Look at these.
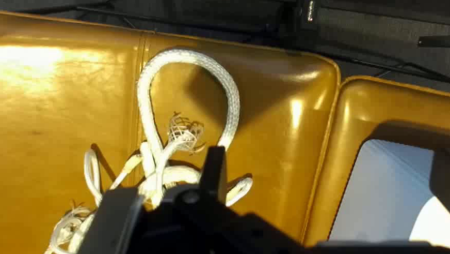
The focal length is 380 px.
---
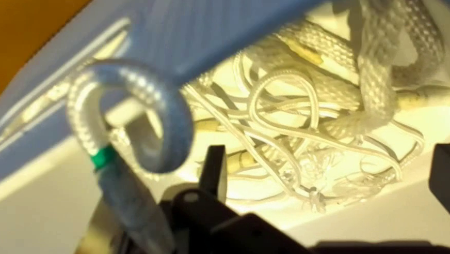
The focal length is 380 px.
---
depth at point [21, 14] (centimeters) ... 27.1
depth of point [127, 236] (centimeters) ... 10.2
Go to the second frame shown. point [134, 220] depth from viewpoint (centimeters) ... 10.0
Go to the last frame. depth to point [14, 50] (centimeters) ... 29.1
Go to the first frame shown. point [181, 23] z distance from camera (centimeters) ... 116.3
